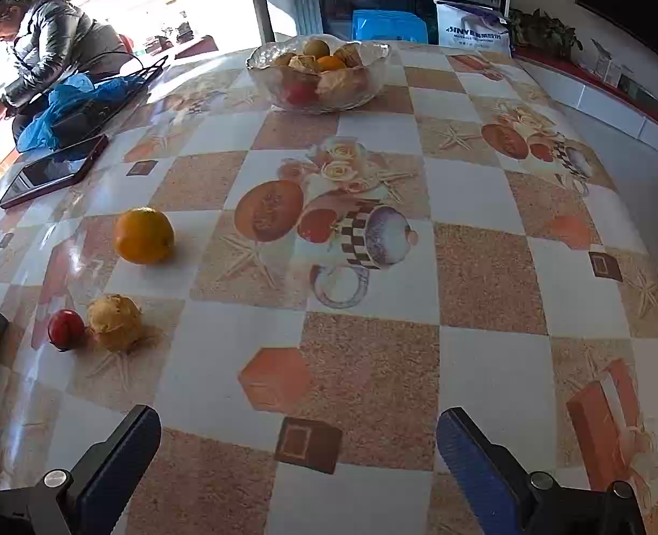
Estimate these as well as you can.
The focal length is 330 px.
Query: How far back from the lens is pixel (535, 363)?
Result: roughly 133 mm
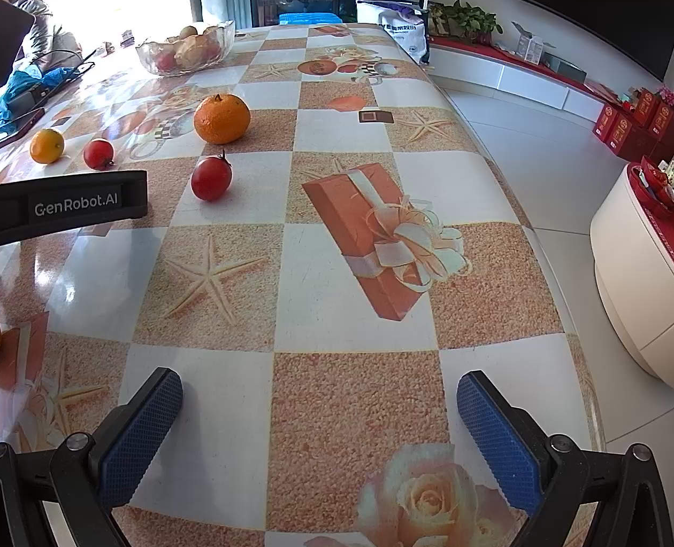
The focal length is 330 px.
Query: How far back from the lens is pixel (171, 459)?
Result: roughly 92 mm
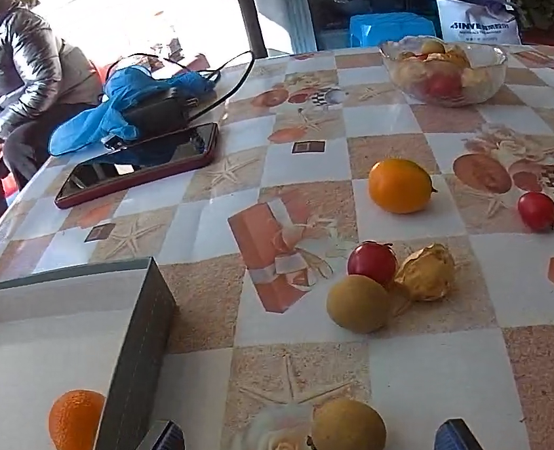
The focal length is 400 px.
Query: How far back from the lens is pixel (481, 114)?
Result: roughly 330 mm
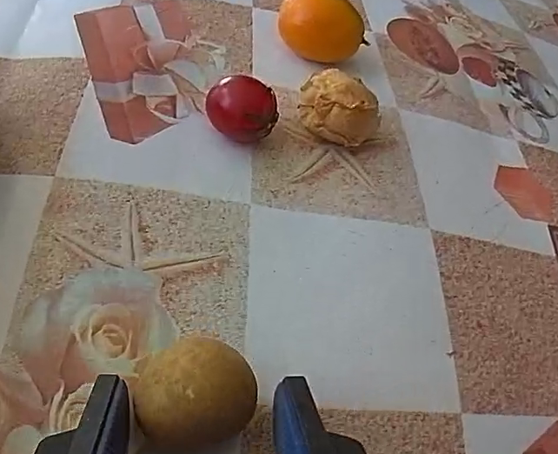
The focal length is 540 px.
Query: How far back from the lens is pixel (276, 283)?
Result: roughly 153 mm
